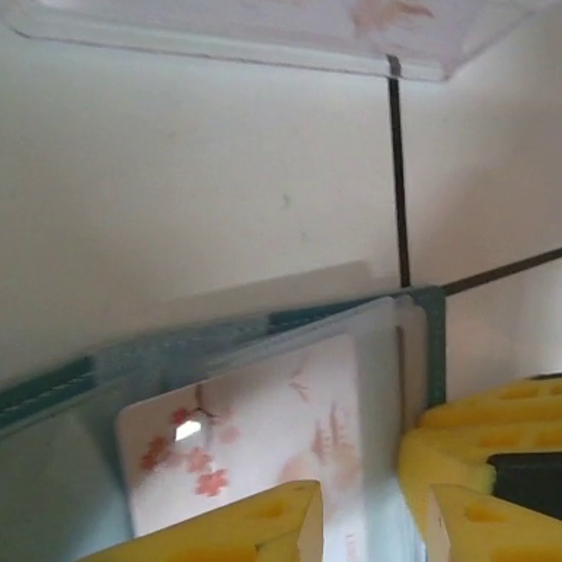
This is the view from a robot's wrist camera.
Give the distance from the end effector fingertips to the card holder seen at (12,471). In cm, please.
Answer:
6.1
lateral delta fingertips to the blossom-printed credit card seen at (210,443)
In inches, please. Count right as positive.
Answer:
-1.3
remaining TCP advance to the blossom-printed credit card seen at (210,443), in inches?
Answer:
0.8
